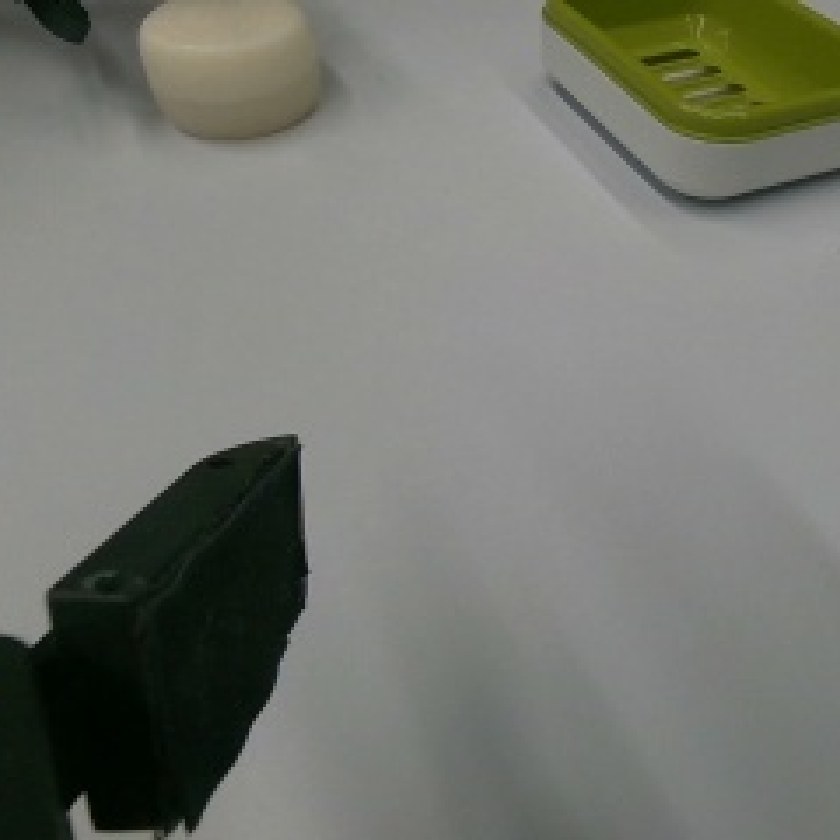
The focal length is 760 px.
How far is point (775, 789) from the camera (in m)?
0.14
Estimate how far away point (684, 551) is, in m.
0.18
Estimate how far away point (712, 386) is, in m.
0.21
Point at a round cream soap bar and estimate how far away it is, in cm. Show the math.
Pixel: (229, 50)
Edge pixels: (145, 70), (316, 70)
Span in pixels = 316 − 145 = 171 px
True span ≈ 6.3 cm
Distance from the camera = focal length × true span ÷ span in pixels = 760 × 6.3 ÷ 171 = 28.0 cm
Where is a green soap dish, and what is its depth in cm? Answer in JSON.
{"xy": [719, 113], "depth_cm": 24.1}
